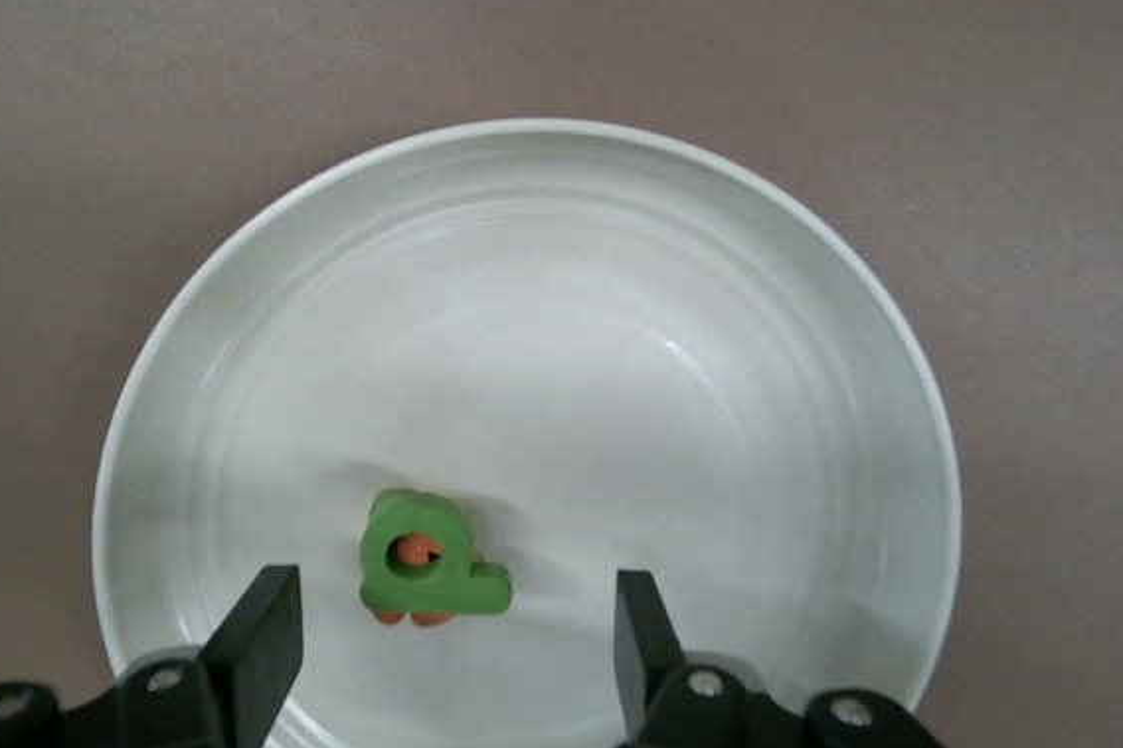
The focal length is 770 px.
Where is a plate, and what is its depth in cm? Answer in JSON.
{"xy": [667, 345], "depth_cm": 19.1}
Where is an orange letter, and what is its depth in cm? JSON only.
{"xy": [433, 618], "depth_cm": 17.0}
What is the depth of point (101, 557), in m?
0.17
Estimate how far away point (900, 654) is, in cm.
18.4
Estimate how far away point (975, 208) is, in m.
0.20
